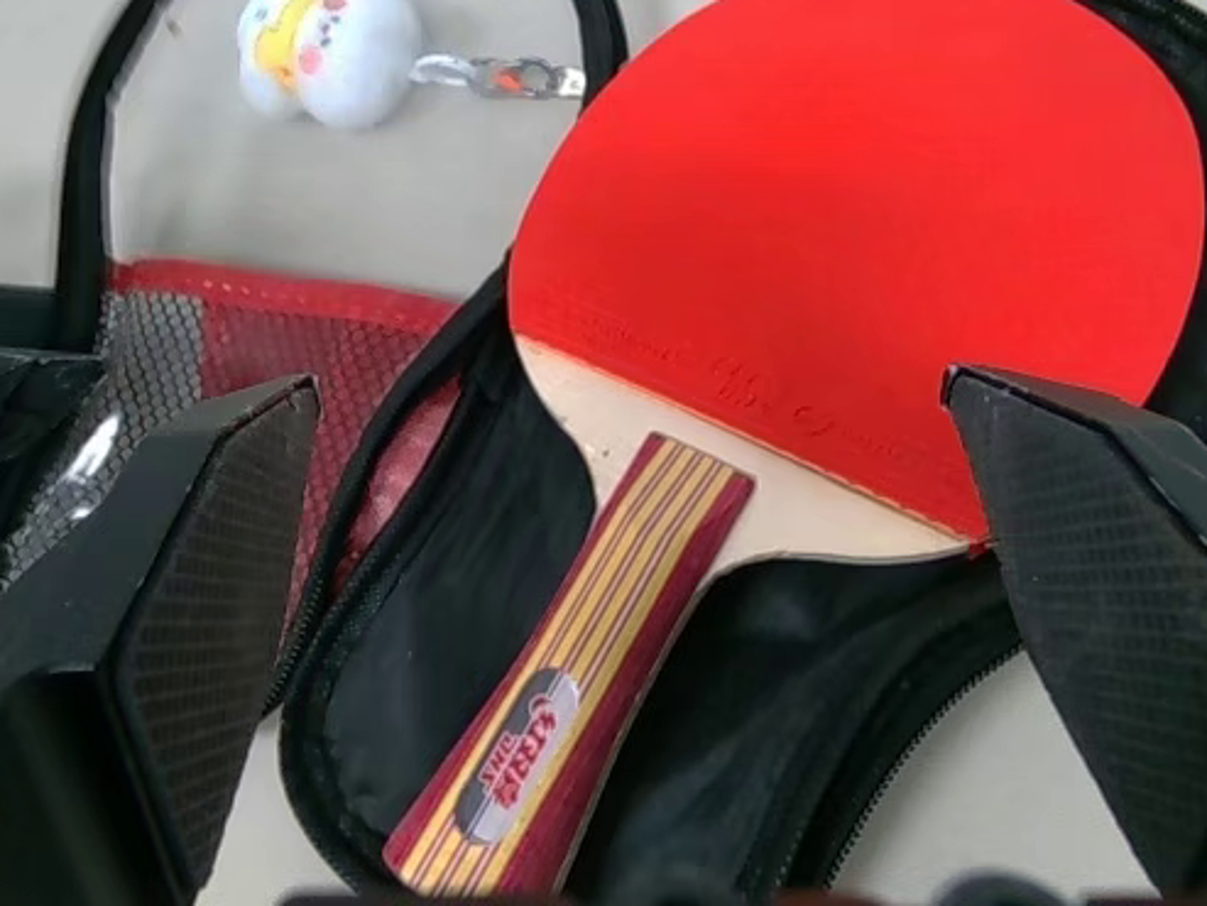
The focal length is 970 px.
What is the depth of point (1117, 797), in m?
0.076
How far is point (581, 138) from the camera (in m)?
0.272
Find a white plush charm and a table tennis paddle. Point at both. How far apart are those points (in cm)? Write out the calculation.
White plush charm: pixel (329, 47), depth ~ 31.4 cm
Table tennis paddle: pixel (689, 324), depth ~ 23.6 cm
Difference across the image ~ 13.7 cm
Depth difference = 31.4 - 23.6 = 7.8 cm
Straight-line distance = sqrt(difference across the image**2 + depth difference**2) = sqrt(13.7**2 + 7.8**2) = 15.8 cm
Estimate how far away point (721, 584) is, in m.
0.207
